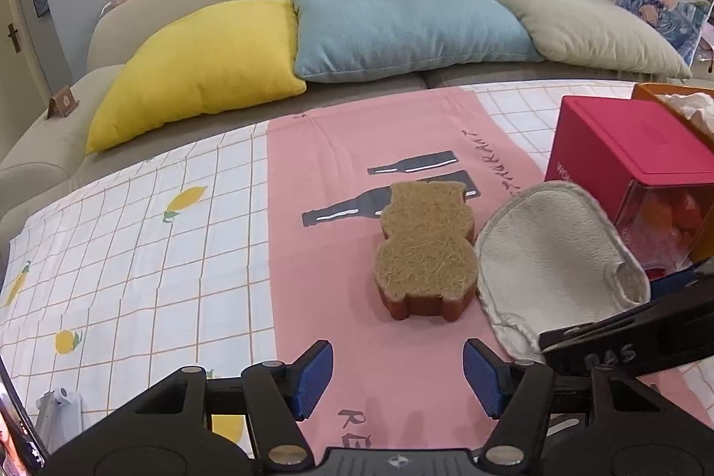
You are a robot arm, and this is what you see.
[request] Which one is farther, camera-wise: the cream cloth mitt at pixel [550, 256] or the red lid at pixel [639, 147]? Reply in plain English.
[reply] In terms of distance to the camera, between the cream cloth mitt at pixel [550, 256] and the red lid at pixel [639, 147] the larger belongs to the cream cloth mitt.
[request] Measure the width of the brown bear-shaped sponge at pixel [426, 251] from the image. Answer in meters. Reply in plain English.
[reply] The brown bear-shaped sponge at pixel [426, 251] has a width of 0.071 m.
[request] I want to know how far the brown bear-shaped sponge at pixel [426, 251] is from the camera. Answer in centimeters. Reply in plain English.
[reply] The brown bear-shaped sponge at pixel [426, 251] appears at a camera distance of 27.2 cm.
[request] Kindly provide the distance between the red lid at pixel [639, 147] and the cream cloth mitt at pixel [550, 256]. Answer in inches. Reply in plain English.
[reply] A string stretched from the red lid at pixel [639, 147] to the cream cloth mitt at pixel [550, 256] would measure 4.2 in.
